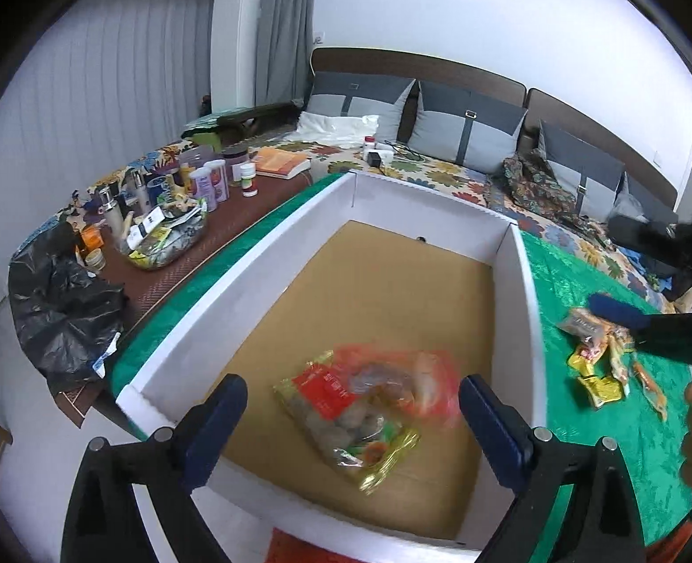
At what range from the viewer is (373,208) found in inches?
19.19

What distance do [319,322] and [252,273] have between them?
105 millimetres

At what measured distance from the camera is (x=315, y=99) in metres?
1.276

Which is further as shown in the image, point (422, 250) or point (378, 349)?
point (422, 250)

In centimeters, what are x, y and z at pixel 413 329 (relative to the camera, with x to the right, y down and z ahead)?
(8.5, 6.0, 33.2)

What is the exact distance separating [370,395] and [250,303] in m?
0.161

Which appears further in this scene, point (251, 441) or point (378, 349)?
point (378, 349)

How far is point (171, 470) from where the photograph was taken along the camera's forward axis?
47mm

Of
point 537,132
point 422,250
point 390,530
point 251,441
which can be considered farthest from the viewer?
point 537,132

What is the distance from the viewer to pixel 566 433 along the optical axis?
22.1cm

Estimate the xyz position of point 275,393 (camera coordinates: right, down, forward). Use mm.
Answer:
(-73, 113, 255)

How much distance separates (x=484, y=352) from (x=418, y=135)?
123.2 cm

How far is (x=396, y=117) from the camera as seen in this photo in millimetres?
1228

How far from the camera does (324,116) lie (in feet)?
4.080

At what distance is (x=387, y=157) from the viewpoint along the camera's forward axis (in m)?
1.018

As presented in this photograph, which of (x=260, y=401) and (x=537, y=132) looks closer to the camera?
(x=260, y=401)

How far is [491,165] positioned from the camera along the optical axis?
1087 mm

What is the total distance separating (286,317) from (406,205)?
0.281 metres

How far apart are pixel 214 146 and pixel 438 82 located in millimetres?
1235

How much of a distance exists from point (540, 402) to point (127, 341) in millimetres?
561

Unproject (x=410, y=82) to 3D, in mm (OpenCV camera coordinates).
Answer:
(334, -1074, 1145)

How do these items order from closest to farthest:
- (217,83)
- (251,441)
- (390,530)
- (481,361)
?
(390,530) → (251,441) → (481,361) → (217,83)

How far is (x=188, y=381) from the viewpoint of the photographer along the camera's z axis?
0.207 metres
